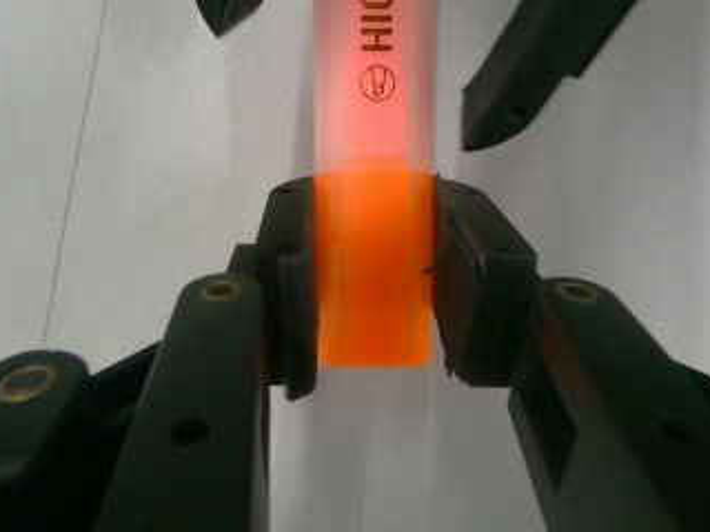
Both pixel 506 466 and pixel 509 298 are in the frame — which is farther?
pixel 506 466

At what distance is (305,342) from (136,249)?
0.252ft

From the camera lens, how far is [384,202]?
86mm

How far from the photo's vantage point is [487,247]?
0.08 meters

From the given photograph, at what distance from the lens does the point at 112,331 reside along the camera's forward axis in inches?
5.13

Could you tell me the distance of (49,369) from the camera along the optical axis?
6.1 cm

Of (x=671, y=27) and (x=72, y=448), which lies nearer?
(x=72, y=448)

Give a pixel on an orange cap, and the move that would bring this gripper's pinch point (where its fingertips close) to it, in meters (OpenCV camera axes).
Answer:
[373,253], offset (0.002, 0.002, -0.021)

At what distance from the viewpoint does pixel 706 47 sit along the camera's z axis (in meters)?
0.16

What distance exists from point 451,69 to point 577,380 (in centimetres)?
11.3

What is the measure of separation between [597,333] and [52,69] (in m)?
0.15

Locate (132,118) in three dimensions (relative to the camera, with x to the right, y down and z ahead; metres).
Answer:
(-0.064, -0.042, 0.136)

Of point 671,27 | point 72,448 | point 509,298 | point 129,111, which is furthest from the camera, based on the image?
point 671,27

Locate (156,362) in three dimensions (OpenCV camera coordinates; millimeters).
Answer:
(-26, 12, 61)

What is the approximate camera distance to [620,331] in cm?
6.9

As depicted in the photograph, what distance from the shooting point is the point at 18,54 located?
13.4 centimetres

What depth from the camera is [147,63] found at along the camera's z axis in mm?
138
